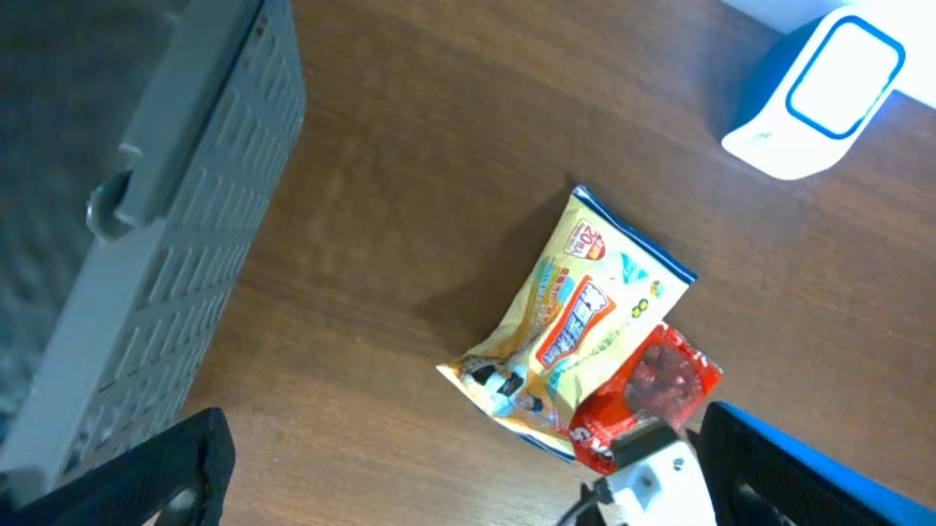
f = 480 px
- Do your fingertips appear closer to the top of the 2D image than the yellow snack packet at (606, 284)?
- No
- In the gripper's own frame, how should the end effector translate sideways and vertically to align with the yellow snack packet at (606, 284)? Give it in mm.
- Right by 119 mm, then down by 126 mm
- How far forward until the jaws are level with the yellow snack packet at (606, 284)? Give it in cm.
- Approx. 29.6 cm
